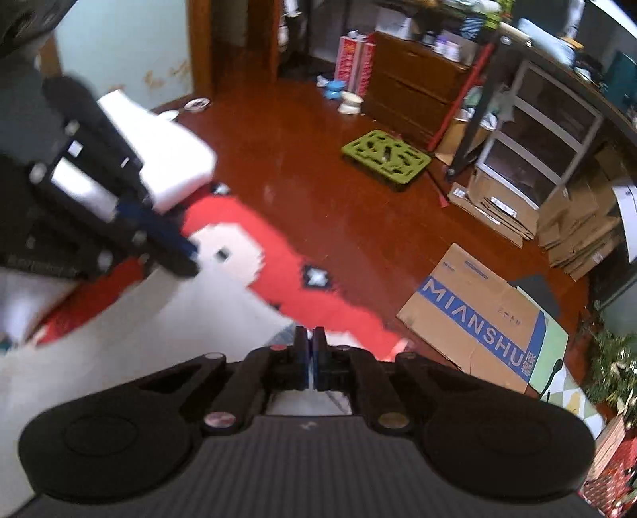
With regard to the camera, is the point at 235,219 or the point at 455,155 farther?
the point at 455,155

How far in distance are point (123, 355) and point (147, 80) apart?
1533mm

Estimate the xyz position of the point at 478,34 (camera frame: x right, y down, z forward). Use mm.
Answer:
(687, -935, 791)

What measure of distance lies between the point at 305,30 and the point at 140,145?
1882mm

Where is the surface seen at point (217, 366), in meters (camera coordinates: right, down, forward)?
(-0.027, 0.030, 0.081)

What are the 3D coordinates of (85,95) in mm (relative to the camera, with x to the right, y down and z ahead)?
(-131, -98, 114)

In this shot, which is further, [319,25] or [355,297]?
[319,25]

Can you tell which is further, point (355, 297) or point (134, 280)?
point (355, 297)

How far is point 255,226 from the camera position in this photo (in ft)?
0.795

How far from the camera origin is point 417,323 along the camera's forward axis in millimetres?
780

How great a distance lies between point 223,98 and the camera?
151.9 cm

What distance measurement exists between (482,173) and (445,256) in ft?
2.152

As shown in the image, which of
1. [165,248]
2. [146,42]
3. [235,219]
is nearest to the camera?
[165,248]

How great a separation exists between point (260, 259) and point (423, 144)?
135.4 cm

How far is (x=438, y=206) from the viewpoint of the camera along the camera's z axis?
1.099 metres

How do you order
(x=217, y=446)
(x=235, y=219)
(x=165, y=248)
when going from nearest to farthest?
(x=217, y=446) → (x=165, y=248) → (x=235, y=219)

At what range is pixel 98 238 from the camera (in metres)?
0.110

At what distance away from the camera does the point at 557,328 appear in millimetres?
785

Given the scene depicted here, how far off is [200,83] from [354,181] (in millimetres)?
1073

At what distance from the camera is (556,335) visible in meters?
0.767

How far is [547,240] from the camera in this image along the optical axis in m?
1.009

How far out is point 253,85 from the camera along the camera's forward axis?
167.3 cm

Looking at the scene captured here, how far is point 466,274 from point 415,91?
2.972 feet
